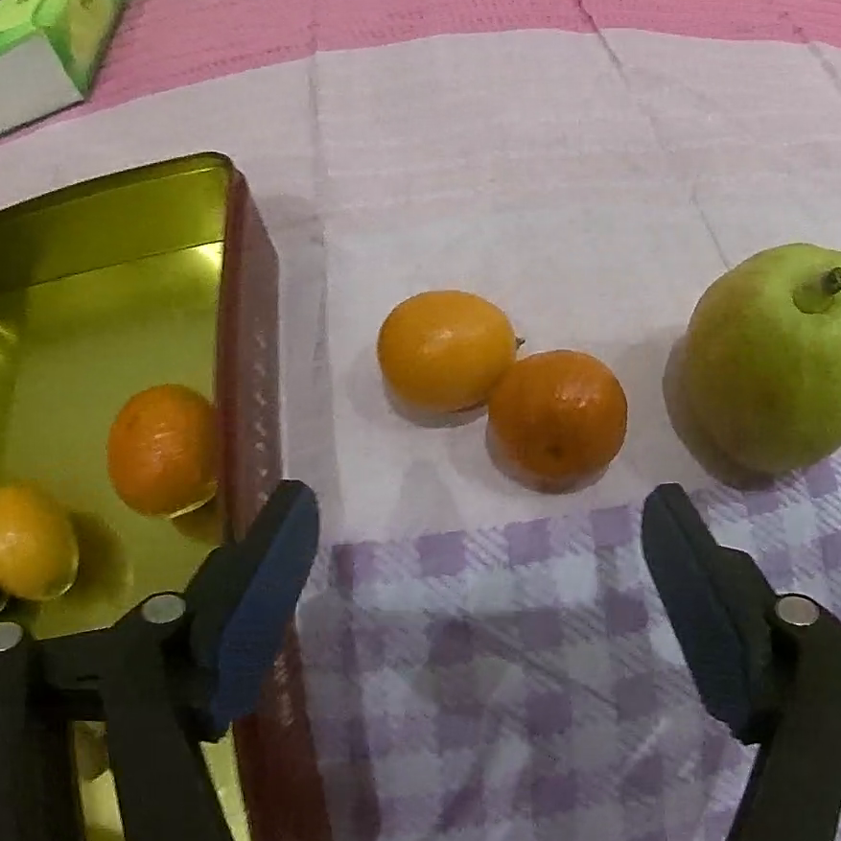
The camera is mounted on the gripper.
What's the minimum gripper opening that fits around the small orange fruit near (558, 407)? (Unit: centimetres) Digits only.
3.8
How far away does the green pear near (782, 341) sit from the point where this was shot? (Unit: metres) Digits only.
0.133
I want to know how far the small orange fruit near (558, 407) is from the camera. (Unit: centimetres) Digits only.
14.9
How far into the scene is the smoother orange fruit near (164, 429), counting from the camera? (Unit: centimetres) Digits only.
14.4
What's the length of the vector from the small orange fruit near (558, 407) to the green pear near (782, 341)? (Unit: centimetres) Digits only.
6.0
